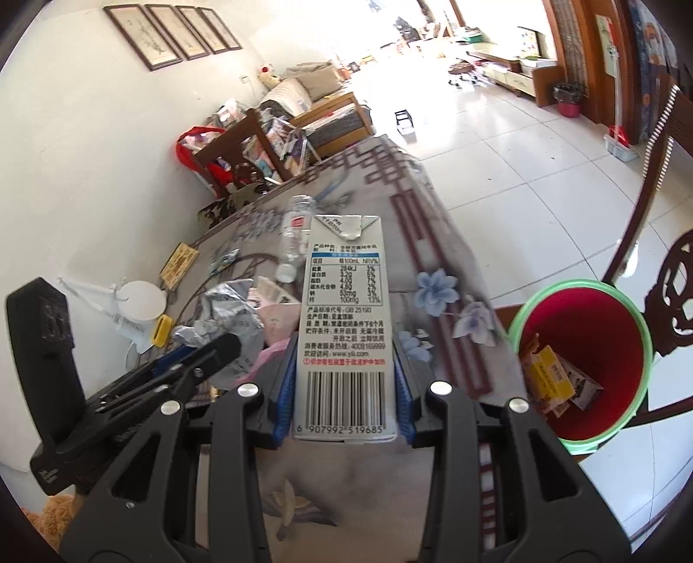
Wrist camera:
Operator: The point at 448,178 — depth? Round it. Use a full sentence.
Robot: The range from the camera to the point at 448,178 is 1.53m.
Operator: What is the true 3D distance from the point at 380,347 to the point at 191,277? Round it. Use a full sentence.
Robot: The estimated distance from the point at 191,277 to the point at 380,347 is 0.74m.
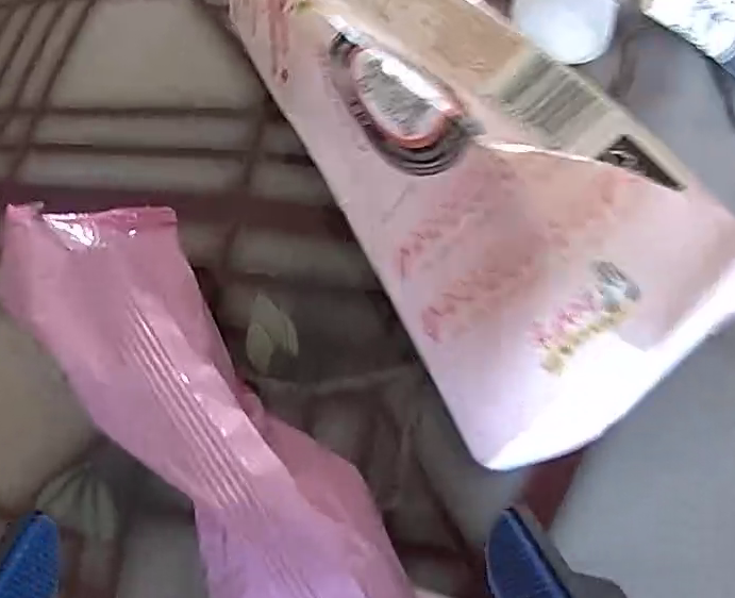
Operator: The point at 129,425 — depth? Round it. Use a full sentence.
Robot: The range from the camera to the point at 129,425 is 0.12m.
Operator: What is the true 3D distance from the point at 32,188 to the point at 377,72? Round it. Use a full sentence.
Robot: The estimated distance from the point at 377,72 to the point at 32,188 is 0.13m.
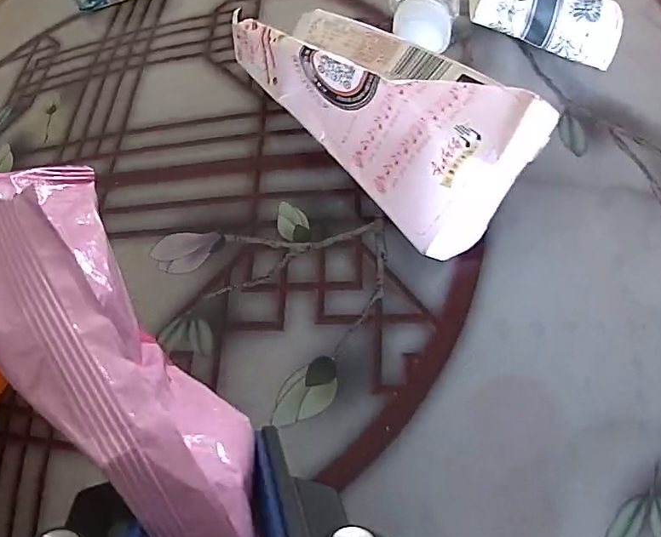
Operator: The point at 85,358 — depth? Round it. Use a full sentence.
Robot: The range from the camera to the point at 85,358 is 0.08m.
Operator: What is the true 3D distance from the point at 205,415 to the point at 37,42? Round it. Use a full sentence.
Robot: The estimated distance from the point at 37,42 to the point at 205,415 is 0.42m.
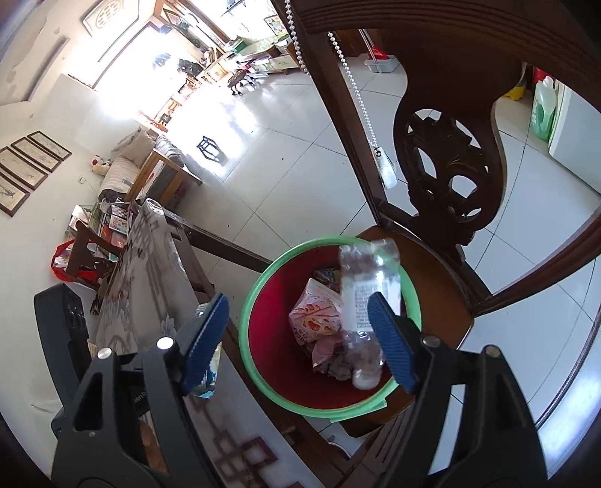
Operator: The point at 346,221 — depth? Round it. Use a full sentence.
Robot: The range from the camera to the point at 346,221 is 1.09m.
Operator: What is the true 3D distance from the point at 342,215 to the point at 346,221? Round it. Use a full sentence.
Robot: The estimated distance from the point at 346,221 to the point at 342,215 is 0.04m.
